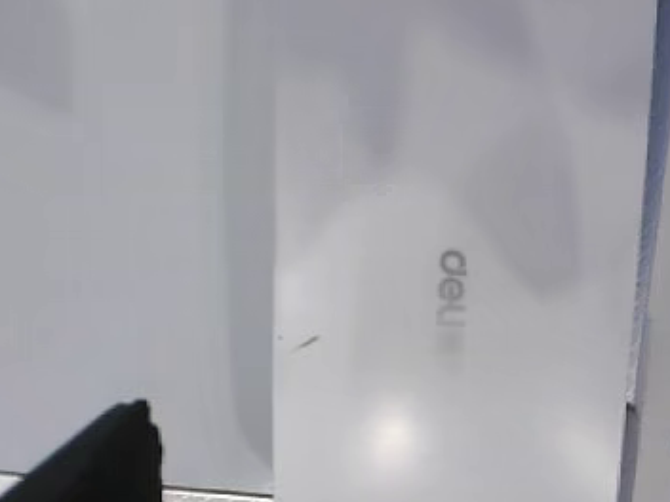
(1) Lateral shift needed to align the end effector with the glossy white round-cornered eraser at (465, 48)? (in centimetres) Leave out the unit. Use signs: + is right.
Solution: +0.9
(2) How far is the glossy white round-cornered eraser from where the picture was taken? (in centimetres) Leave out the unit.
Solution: 15.4
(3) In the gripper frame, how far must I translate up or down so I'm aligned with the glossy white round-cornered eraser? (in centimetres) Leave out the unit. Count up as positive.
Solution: +4.2
